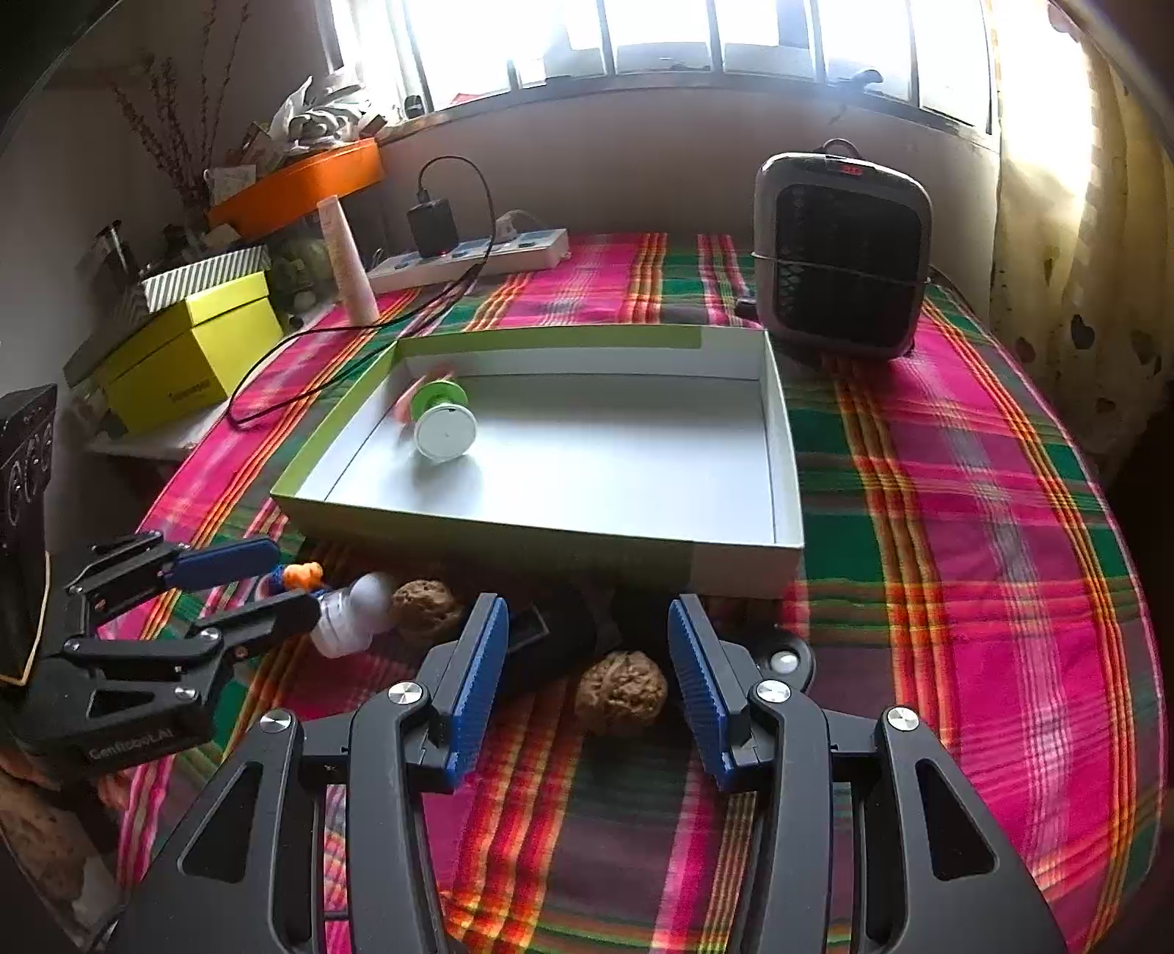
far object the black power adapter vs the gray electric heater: The black power adapter.
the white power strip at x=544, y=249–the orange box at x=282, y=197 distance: 0.38 m.
